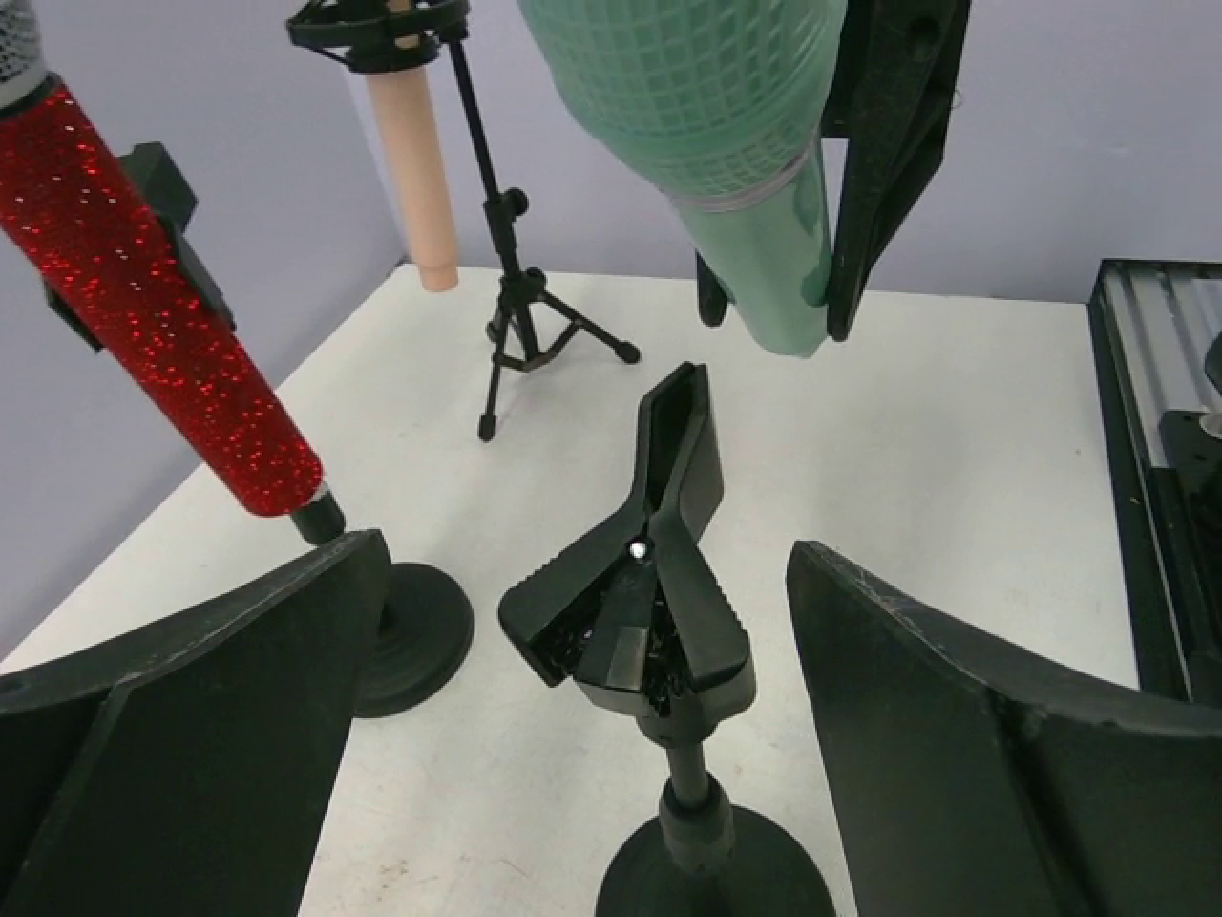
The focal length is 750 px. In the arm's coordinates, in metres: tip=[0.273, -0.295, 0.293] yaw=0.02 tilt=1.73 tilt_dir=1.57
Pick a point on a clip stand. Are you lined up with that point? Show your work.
Clip stand: pixel (631, 616)
Where the gripper would land if lowered vertically: (588, 580)
Error right in the image ≈ 0.008 m
Error up in the image ≈ -0.008 m
Image right, in the arm's axes = (cos(yaw), sin(yaw)) = (cos(0.02), sin(0.02)) = (1.000, 0.020)
Image up, in the arm's axes = (-sin(yaw), cos(yaw)) = (-0.020, 1.000)
Move = error right · image right + error up · image up = 0.008 · (1.000, 0.020) + (-0.008) · (-0.020, 1.000) = (0.008, -0.008) m
Goal = tip + move = (0.273, -0.295) + (0.008, -0.008) = (0.281, -0.303) m
Distance to move = √(0.008² + (-0.008)²) = 0.011 m
Lined up (within 0.02 m)? 0.011 < 0.02, so yes
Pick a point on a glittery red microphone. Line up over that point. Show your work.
Glittery red microphone: pixel (73, 211)
Where the gripper would land if lowered vertically: (588, 580)
Error right in the image ≈ -0.153 m
Error up in the image ≈ 0.114 m
Image right, in the arm's axes = (cos(yaw), sin(yaw)) = (cos(0.02), sin(0.02)) = (1.000, 0.020)
Image up, in the arm's axes = (-sin(yaw), cos(yaw)) = (-0.020, 1.000)
Move = error right · image right + error up · image up = -0.153 · (1.000, 0.020) + 0.114 · (-0.020, 1.000) = (-0.155, 0.111) m
Goal = tip + move = (0.273, -0.295) + (-0.155, 0.111) = (0.118, -0.184) m
Distance to move = √((-0.155)² + 0.111²) = 0.191 m
Lined up to begin with (within 0.02 m)? 0.191 ≥ 0.02, so no
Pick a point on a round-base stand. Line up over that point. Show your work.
Round-base stand: pixel (426, 629)
Where the gripper would land if lowered vertically: (588, 580)
Error right in the image ≈ -0.150 m
Error up in the image ≈ 0.182 m (measured in the arm's xy plane; from this camera angle, the point appears below the landing spot)
Image right, in the arm's axes = (cos(yaw), sin(yaw)) = (cos(0.02), sin(0.02)) = (1.000, 0.020)
Image up, in the arm's axes = (-sin(yaw), cos(yaw)) = (-0.020, 1.000)
Move = error right · image right + error up · image up = -0.150 · (1.000, 0.020) + 0.182 · (-0.020, 1.000) = (-0.154, 0.179) m
Goal = tip + move = (0.273, -0.295) + (-0.154, 0.179) = (0.119, -0.116) m
Distance to move = √((-0.154)² + 0.179²) = 0.236 m
Lined up to begin with (within 0.02 m)? 0.236 ≥ 0.02, so no
